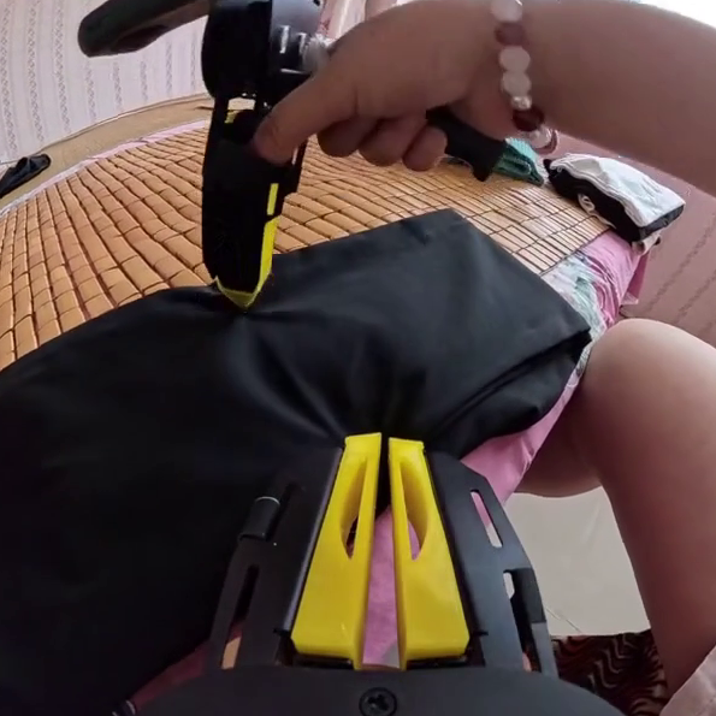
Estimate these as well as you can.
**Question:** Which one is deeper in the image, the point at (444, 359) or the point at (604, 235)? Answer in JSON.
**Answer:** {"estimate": "point at (604, 235)"}

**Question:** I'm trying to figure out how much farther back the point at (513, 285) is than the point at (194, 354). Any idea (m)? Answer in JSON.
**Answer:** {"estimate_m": 0.099}

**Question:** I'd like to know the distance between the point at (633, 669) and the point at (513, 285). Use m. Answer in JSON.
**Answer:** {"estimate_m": 0.361}

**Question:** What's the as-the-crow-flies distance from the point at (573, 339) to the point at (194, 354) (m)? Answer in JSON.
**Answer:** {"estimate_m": 0.296}

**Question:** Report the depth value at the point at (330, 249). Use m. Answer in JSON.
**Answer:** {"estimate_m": 0.303}

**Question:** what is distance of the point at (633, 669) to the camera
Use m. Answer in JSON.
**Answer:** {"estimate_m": 0.126}

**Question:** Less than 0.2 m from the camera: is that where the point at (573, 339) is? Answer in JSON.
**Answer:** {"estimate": false}

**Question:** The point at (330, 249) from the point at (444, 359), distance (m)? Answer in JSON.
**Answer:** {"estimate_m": 0.150}

